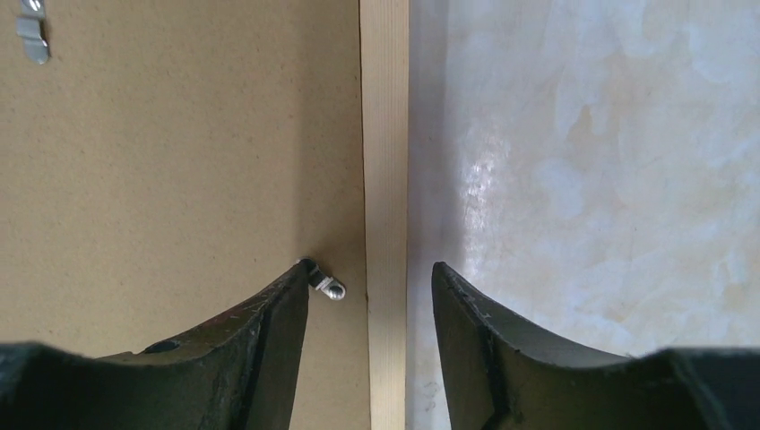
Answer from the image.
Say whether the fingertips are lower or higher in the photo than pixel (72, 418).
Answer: higher
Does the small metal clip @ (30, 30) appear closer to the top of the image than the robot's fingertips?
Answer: yes
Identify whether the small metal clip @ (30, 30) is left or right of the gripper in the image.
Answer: left
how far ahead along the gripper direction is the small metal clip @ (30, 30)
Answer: 5.5cm
